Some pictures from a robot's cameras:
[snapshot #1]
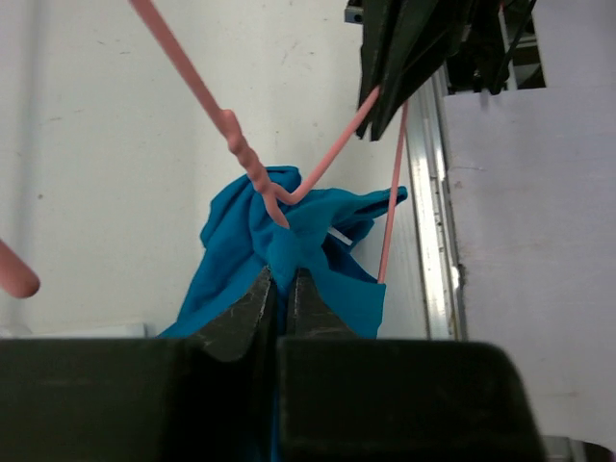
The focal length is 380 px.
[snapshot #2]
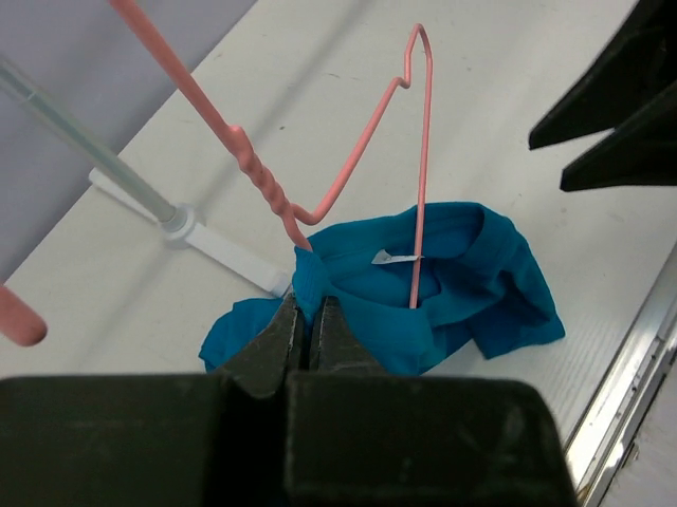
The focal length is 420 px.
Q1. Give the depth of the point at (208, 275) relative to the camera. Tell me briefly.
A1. Looks like 53.4 cm.

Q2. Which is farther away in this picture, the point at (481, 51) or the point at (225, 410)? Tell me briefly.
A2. The point at (481, 51) lies farther out.

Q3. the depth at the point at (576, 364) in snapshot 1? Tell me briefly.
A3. 38.4 cm or so.

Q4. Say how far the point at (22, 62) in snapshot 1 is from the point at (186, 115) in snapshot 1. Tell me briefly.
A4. roughly 28.0 cm

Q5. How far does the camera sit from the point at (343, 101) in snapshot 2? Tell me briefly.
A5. Depth: 58.8 cm.

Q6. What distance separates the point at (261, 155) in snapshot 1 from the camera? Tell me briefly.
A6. Its depth is about 47.4 cm.

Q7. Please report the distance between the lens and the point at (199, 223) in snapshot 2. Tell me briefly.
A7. About 54.3 cm.

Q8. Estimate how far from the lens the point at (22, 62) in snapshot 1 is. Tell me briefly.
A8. It's roughly 55.0 cm from the lens.

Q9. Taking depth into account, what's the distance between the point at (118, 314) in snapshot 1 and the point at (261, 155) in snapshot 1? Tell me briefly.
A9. I'd say 26.3 cm.

